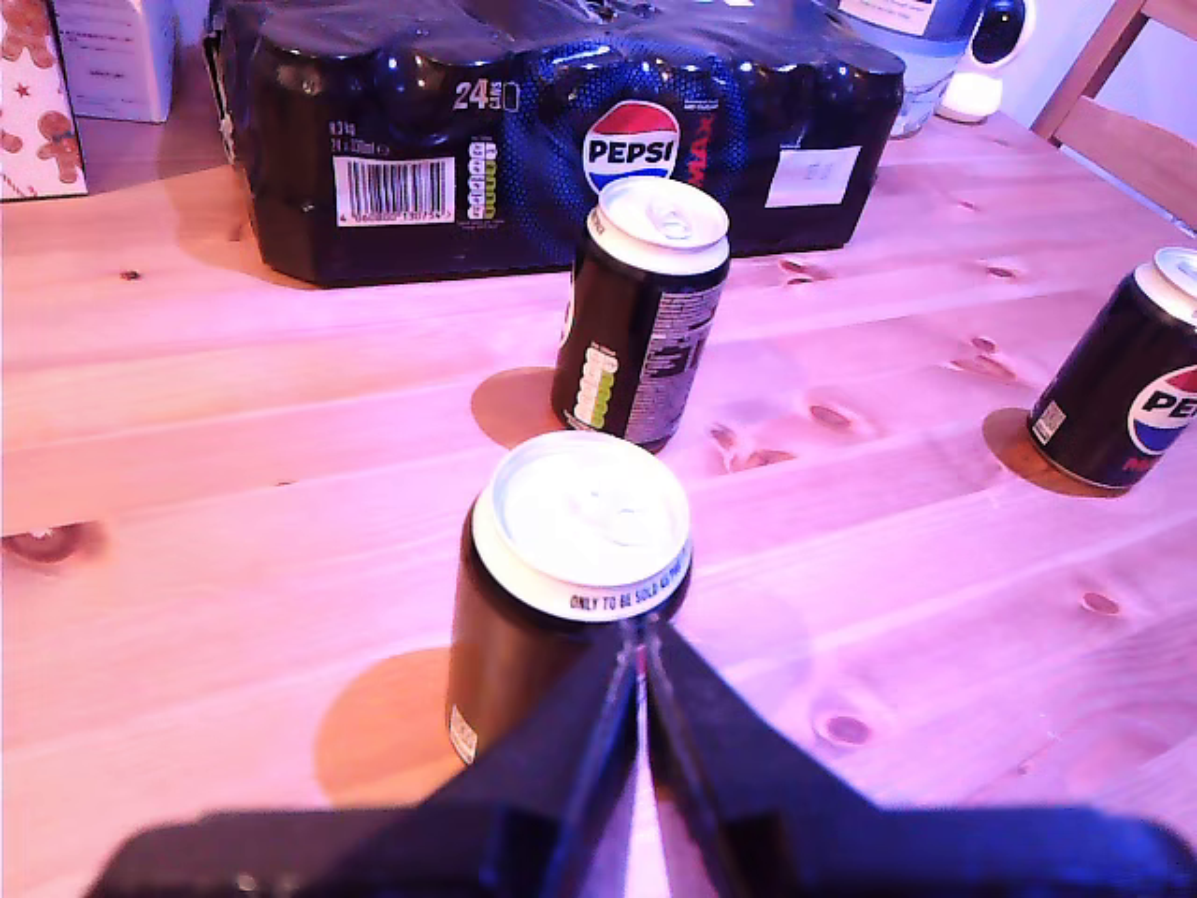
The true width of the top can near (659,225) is 2.0 in.
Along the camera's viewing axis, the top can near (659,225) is 12.3 in out.
